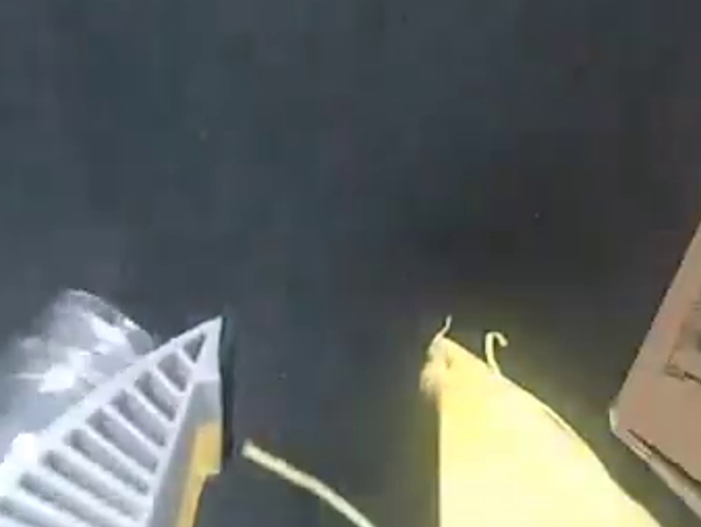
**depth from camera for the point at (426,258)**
6.9 in

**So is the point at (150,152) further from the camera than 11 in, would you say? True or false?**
False

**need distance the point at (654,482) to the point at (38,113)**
5.2 in

